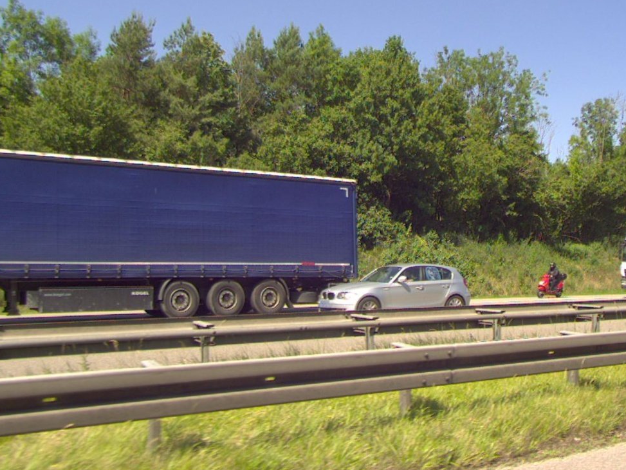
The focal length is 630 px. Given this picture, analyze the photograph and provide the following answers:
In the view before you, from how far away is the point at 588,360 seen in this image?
18.2 feet

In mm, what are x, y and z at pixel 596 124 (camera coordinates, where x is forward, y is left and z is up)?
(64994, -29377, 11000)

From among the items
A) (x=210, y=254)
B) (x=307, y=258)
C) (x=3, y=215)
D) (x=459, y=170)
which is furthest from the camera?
(x=459, y=170)

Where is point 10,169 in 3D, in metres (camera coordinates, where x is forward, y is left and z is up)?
(15.14, 7.12, 1.49)

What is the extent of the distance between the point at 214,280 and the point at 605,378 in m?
13.0

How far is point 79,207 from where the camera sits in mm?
15822

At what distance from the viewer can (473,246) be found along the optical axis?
125 feet

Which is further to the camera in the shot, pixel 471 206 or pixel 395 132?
pixel 471 206

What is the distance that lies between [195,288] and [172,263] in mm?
876

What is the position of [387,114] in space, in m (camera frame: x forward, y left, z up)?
(35.49, -4.22, 6.50)

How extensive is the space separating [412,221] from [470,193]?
3.95 m

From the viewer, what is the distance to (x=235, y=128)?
41186 millimetres

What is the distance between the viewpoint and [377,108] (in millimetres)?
38718

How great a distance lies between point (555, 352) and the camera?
213 inches

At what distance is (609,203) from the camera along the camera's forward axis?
158ft

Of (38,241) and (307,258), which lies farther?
(307,258)

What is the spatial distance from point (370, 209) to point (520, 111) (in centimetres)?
3427

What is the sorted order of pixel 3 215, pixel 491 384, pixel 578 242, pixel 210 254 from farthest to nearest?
pixel 578 242, pixel 210 254, pixel 3 215, pixel 491 384

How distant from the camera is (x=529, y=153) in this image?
136 feet

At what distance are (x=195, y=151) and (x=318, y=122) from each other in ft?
24.8

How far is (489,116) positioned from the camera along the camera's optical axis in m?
48.0

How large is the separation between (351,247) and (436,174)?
2678cm

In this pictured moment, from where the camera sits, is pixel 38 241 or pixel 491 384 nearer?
pixel 491 384
